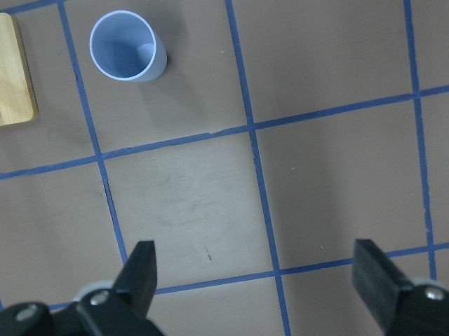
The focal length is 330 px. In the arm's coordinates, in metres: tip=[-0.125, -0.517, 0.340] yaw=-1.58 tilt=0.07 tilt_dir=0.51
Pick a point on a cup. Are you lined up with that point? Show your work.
Cup: at (128, 52)
Going straight down, the gripper lands at: (251, 159)
Gap right in the image ≈ -0.173 m
Gap up in the image ≈ 0.157 m
Image right, in the arm's axes = (cos(yaw), sin(yaw)) = (cos(-1.58), sin(-1.58)) = (-0.009, -1.000)
Image up, in the arm's axes = (-sin(yaw), cos(yaw)) = (1.000, -0.009)
Move = gap right × image right + gap up × image up = -0.173 × (-0.009, -1.000) + 0.157 × (1.000, -0.009) = (0.159, 0.172) m
Target = tip + move = (-0.125, -0.517) + (0.159, 0.172) = (0.034, -0.345) m
Length of the move = √(0.159² + 0.172²) = 0.234 m
Lined up (within 0.02 m)? 0.234 ≥ 0.02, so no
